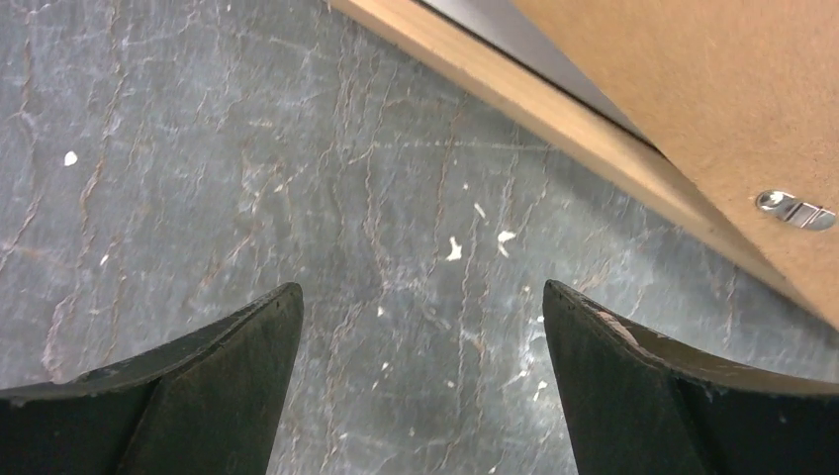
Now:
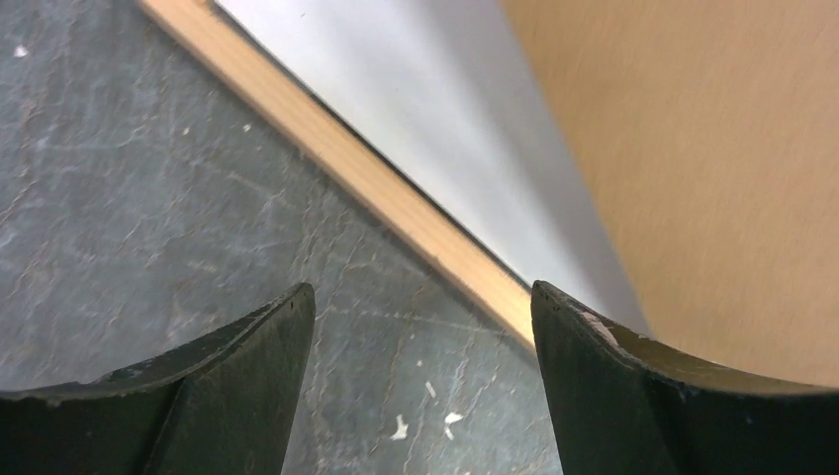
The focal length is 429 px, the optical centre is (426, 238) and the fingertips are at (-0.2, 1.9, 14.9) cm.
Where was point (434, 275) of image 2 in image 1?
[471, 99]
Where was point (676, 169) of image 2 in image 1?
out of view
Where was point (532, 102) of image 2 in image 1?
out of view
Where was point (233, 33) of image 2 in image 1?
out of view
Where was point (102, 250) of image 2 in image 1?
[182, 122]
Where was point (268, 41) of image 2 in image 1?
out of view
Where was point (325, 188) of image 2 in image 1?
[354, 34]
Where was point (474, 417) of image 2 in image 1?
[527, 233]
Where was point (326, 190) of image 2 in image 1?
[356, 36]
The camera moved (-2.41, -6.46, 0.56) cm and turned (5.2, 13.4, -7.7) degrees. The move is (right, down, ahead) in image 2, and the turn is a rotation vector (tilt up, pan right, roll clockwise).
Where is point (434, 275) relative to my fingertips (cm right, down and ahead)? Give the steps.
Same point in image 1: (471, 99)
Lens distortion: small
Corrected for the turn = (471, 99) rotated by (-5.2, -13.4, 7.7) degrees = (386, 142)
Disparity in y = 142 − 275 = -133 px
Pixels from centre = 142 − 238 = -96 px
Depth = (focal length × move down − pixels from centre × move ahead) ÷ disparity = (429 × (-6.46) − (-96) × 0.56) ÷ (-133) = (-2771.34 − (-53.76)) ÷ (-133) = -2717.58 ÷ (-133) = 20.4 cm
Right of the camera = (x − centre x) × depth ÷ focal length = (434 − 426) × 20.4 ÷ 429 = 0.4 cm
Down from the camera = (y − centre y) × depth ÷ focal length = (275 − 238) × 20.4 ÷ 429 = 1.8 cm
From the fingertips = (right, down, depth) − fingertips = (0.4, 1.8, 20.4) − (-0.2, 1.9, 14.9) = (0.6, -0.1, 5.5) cm
Between the fingers? no
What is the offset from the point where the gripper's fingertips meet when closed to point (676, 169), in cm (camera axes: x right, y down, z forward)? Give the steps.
Same point in image 1: out of view, so can't triangulate
Depth by eye ≈ 14.0 cm
Right of the camera = (x − centre x) × depth ÷ focal length = (676 − 426) × 14.0 ÷ 429 = 8.2 cm
Down from the camera = (y − centre y) × depth ÷ focal length = (169 − 238) × 14.0 ÷ 429 = -2.3 cm
From the fingertips = (right, down, depth) − fingertips = (8.2, -2.3, 14.0) − (-0.2, 1.9, 14.9) = (8.4, -4.2, -0.9) cm
Between the fingers? no
